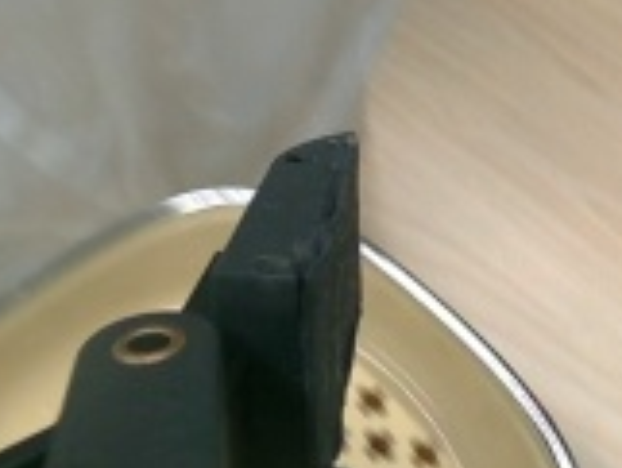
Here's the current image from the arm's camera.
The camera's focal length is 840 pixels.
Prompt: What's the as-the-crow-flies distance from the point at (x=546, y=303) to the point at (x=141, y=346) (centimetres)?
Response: About 28.2 cm

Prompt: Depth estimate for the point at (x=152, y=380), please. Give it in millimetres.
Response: About 68 mm

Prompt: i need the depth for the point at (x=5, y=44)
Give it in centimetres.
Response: About 18.8 cm

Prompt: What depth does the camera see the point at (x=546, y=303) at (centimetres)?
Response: About 33.2 cm

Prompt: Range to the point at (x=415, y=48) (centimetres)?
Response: About 41.6 cm

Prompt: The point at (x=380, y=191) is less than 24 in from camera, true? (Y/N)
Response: Y

